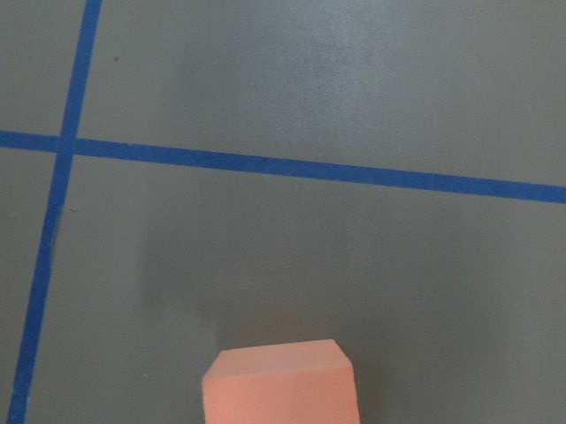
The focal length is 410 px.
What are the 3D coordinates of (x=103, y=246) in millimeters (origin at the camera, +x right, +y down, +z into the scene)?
(-103, 20, 234)

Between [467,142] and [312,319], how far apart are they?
5.43 inches

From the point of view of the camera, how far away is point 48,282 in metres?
0.232

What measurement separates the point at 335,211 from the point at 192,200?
0.274ft

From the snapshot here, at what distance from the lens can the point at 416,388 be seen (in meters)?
0.224

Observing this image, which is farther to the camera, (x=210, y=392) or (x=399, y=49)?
(x=399, y=49)

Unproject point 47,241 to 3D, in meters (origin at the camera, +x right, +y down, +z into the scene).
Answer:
(-0.136, 0.018, 0.235)

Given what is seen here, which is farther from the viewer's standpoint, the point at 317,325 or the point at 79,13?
the point at 79,13

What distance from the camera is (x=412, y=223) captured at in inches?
9.28

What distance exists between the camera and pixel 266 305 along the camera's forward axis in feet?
0.755

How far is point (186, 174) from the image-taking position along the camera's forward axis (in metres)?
0.240

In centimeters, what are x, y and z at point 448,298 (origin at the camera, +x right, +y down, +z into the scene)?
(9.4, 5.0, 23.0)

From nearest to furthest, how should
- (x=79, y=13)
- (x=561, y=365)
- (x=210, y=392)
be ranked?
1. (x=210, y=392)
2. (x=561, y=365)
3. (x=79, y=13)

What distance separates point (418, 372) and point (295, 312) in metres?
0.075

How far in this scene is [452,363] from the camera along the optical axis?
22.6cm

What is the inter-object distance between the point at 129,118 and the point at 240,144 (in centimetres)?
6.9

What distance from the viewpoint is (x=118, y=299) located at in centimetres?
23.1

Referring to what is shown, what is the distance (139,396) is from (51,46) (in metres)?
0.214

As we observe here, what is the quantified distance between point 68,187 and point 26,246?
0.133ft

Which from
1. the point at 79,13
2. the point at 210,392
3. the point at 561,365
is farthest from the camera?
the point at 79,13

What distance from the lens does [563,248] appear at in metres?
0.234

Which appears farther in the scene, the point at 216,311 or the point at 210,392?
the point at 216,311

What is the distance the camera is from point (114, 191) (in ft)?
0.782
